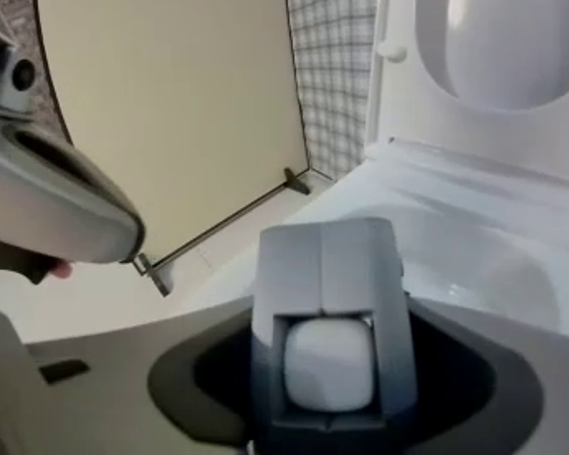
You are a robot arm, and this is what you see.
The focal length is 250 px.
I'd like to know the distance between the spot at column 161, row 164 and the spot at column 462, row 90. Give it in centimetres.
Approx. 91.5 centimetres.

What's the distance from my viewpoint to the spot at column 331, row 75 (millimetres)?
Approx. 761 millimetres.

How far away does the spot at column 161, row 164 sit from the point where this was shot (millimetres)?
Approx. 856 millimetres.

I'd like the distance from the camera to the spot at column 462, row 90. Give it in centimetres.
Approx. 25.5 centimetres.

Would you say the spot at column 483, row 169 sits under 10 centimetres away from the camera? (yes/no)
No.

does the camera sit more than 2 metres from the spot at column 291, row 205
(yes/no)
No.

